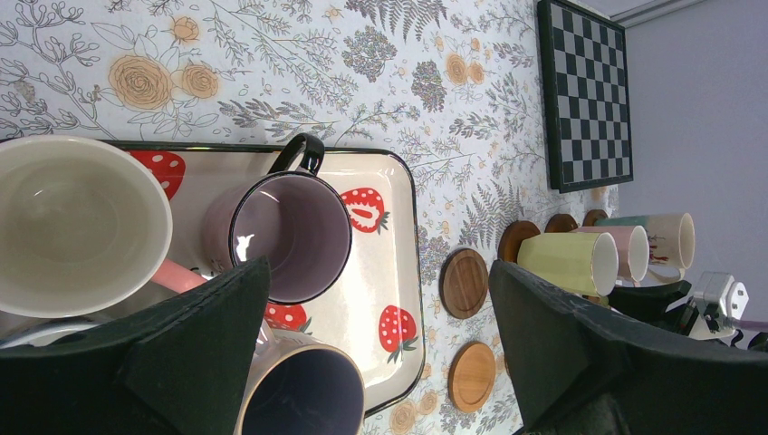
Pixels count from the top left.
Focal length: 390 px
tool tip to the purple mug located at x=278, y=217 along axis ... 138 mm
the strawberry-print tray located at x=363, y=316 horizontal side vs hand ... left
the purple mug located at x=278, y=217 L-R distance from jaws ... left by 91 mm
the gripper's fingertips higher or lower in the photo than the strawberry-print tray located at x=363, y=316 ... higher
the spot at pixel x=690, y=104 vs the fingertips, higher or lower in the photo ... higher
